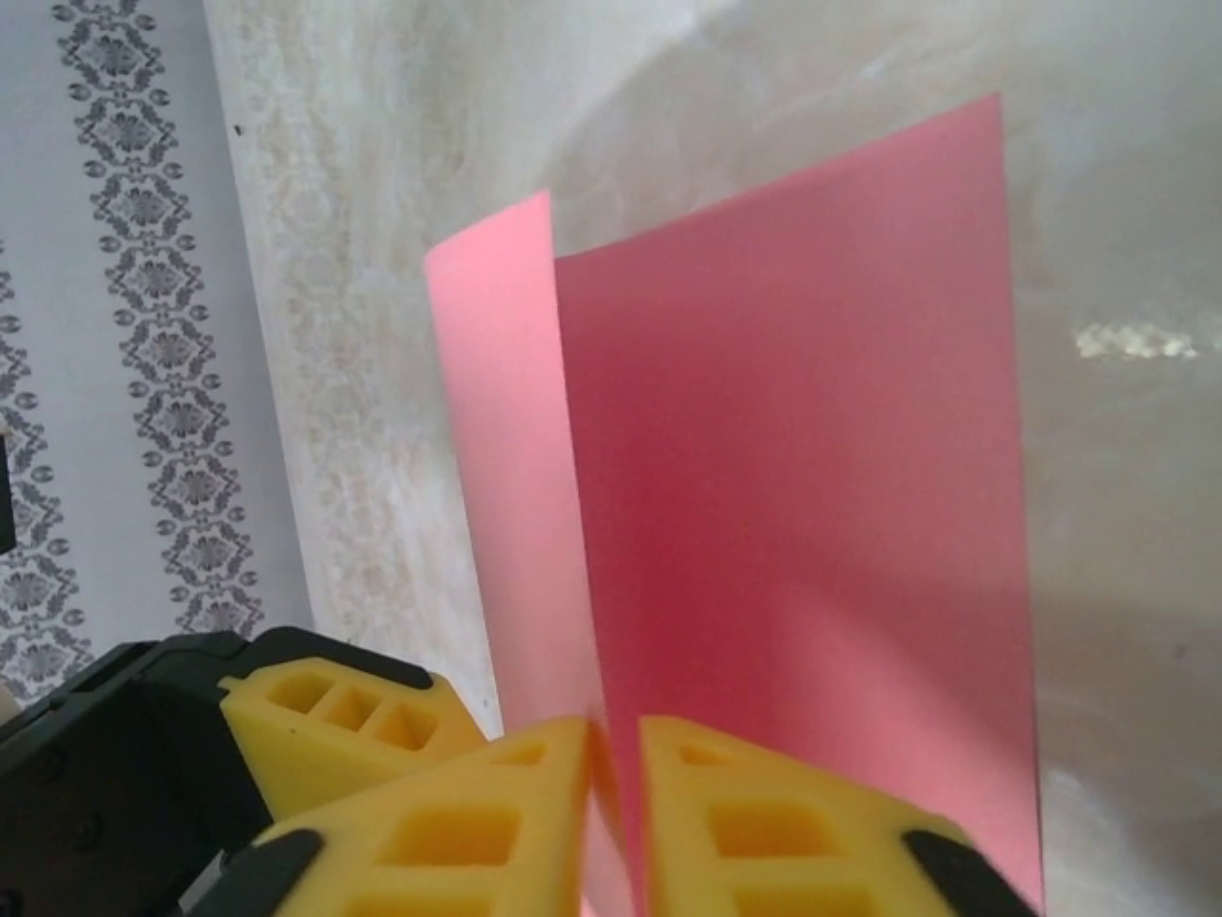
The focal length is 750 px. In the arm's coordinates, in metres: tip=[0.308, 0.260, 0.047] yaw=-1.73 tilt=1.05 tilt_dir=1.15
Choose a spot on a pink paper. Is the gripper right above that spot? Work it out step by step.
Pink paper: pixel (770, 377)
Going straight down, the gripper lands at: (823, 675)
Error right in the picture: about -0.012 m
Error up in the picture: about 0.044 m
Picture right, in the arm's axes = (cos(yaw), sin(yaw)) = (cos(-1.73), sin(-1.73)) = (-0.159, -0.987)
Picture up, in the arm's axes = (-sin(yaw), cos(yaw)) = (0.987, -0.159)
Move = error right * picture right + error up * picture up = -0.012 * (-0.159, -0.987) + 0.044 * (0.987, -0.159) = (0.045, 0.005) m
Target = tip + move = (0.308, 0.260) + (0.045, 0.005) = (0.353, 0.265) m
Distance to move = sqrt(0.045^2 + 0.005^2) = 0.045 m
Lined up (within 0.02 m)? 0.045 >= 0.02, so no
